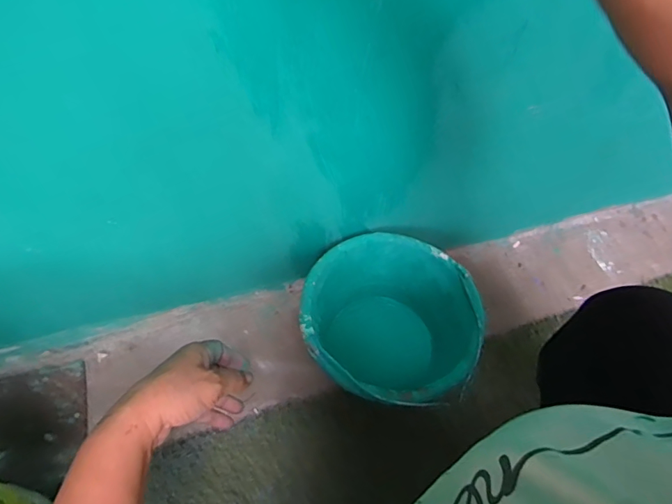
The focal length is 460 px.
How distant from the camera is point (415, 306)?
74.1 cm

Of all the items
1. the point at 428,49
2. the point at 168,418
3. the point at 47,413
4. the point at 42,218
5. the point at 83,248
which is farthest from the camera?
the point at 47,413

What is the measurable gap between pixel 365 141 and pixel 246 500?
0.51 metres

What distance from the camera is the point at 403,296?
739 mm

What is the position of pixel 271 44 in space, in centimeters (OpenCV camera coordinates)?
(-5.8, -18.7, 40.9)

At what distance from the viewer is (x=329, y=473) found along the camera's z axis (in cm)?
65.4

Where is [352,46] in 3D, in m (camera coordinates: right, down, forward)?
(0.016, -0.195, 0.432)

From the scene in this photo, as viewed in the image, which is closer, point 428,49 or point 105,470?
point 105,470

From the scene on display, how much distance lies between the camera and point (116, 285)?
0.69 meters

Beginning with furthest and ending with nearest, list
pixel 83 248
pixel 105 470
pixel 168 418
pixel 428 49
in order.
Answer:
1. pixel 83 248
2. pixel 428 49
3. pixel 168 418
4. pixel 105 470

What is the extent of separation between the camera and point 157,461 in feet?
2.11

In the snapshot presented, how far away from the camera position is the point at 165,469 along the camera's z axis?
0.64 metres

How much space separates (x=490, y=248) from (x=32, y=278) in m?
0.75

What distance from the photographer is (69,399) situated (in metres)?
0.68

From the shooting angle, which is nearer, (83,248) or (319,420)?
(83,248)

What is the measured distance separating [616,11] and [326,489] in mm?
637

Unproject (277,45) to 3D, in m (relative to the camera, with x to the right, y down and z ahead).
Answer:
(-0.053, -0.187, 0.411)

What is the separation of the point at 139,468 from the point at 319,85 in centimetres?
36.6

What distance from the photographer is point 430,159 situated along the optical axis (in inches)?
24.09

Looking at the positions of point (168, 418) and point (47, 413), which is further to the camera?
point (47, 413)

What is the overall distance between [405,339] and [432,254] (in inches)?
6.15

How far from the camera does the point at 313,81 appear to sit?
448 mm

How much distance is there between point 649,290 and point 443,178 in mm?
297
